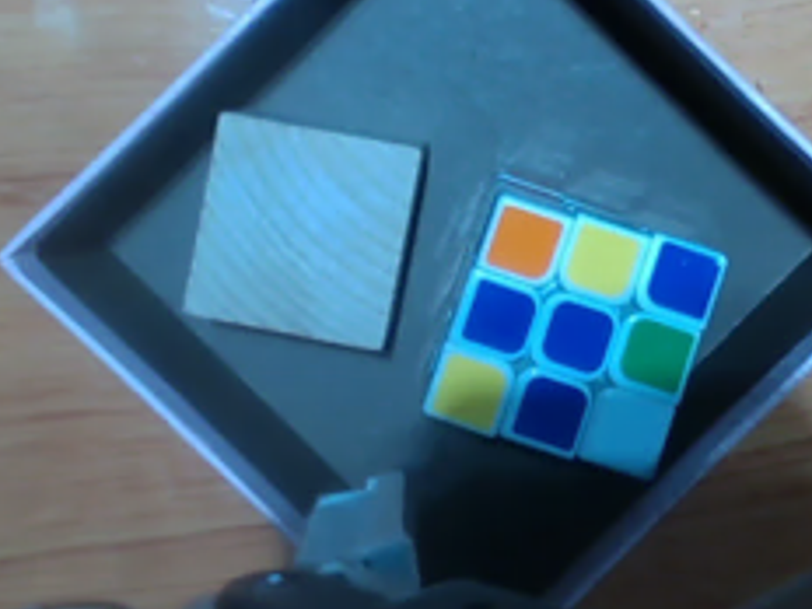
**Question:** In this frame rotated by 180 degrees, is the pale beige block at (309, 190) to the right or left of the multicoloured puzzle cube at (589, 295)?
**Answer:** right

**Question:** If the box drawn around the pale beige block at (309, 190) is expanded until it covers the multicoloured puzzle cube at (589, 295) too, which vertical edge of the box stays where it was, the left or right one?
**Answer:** left

